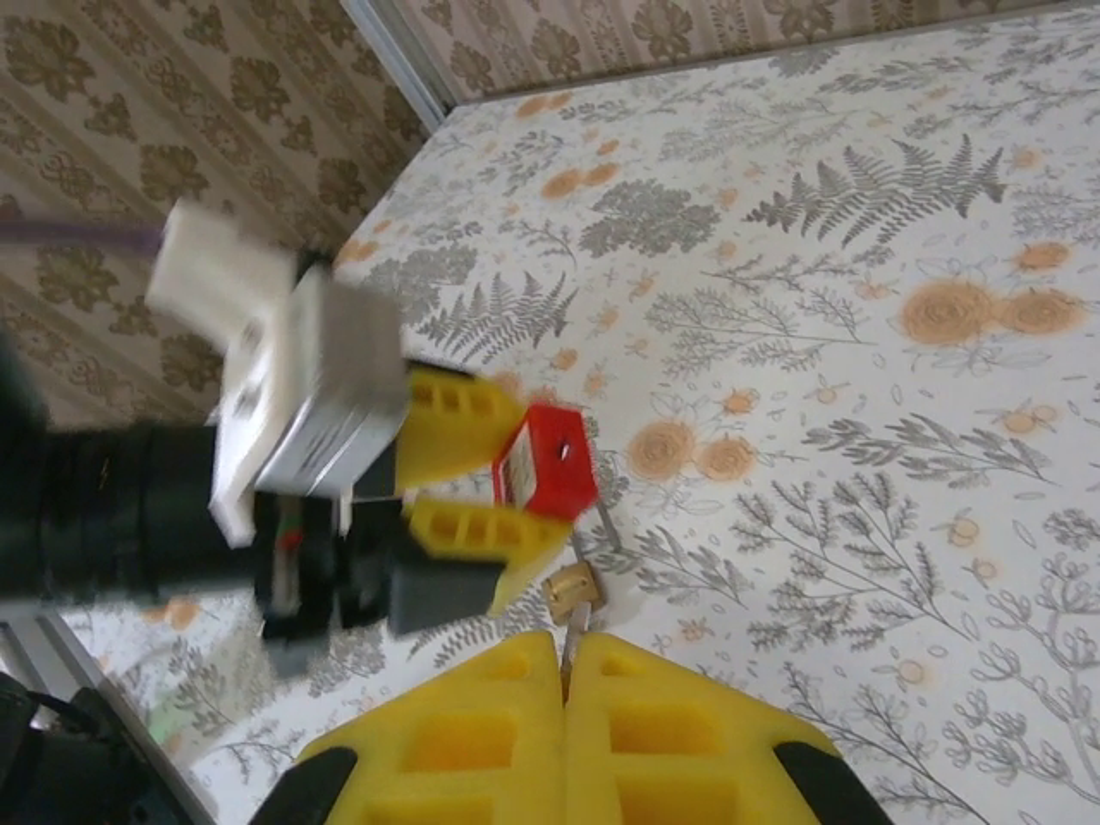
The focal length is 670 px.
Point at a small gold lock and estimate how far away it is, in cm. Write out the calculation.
Pixel: (574, 585)
Edges: (547, 602), (596, 582)
Size in the image = sqrt((596 - 547)^2 + (602 - 582)^2) = 53 px
Real size ≈ 3.0 cm
Depth = focal length * real size / size in the image = 670 * 3.0 / 53 = 37.9 cm
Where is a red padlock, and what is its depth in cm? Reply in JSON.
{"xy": [543, 476], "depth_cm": 22.3}
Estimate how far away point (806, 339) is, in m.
0.40
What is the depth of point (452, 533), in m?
0.21
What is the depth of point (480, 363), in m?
0.53
